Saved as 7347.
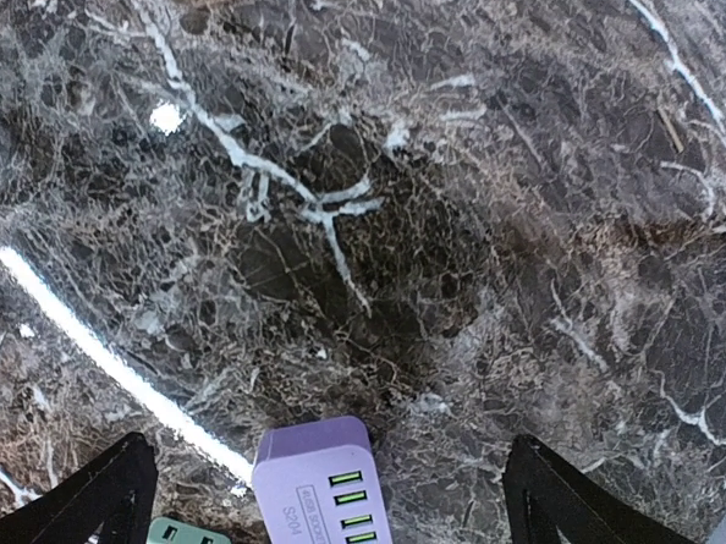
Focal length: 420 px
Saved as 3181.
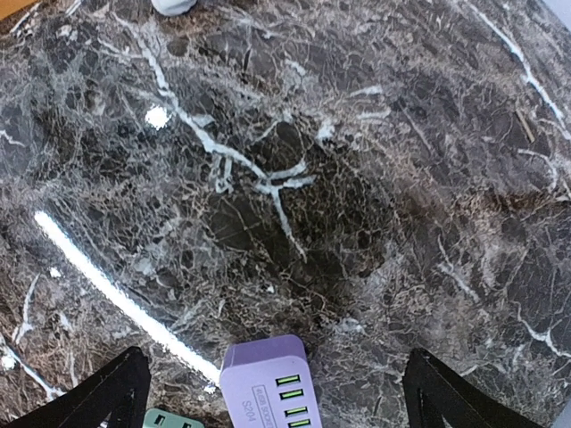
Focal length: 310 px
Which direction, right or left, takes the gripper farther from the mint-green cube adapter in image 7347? right
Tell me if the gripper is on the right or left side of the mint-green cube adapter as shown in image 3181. right
